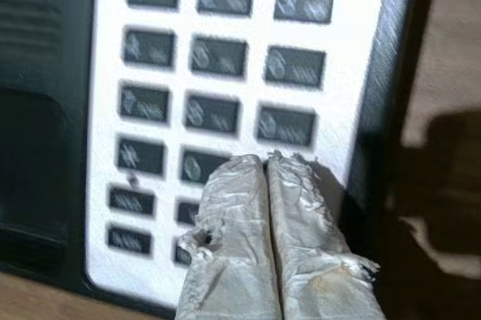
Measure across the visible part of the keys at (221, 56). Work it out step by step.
Physical size ≈ 1.4 cm
Edges: (191, 54), (244, 59)
Size in the image = sqrt((244 - 191)^2 + (59 - 54)^2) = 53 px
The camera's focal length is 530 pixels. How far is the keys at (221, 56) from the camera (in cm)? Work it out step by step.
Depth = focal length * physical size / size in the image = 530 * 1.4 / 53 = 14.0 cm
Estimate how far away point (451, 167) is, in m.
0.15
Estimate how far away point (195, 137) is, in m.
0.14
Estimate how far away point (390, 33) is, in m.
0.12
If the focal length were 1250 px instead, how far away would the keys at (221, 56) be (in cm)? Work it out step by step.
Depth = focal length * physical size / size in the image = 1250 * 1.4 / 53 = 33.0 cm
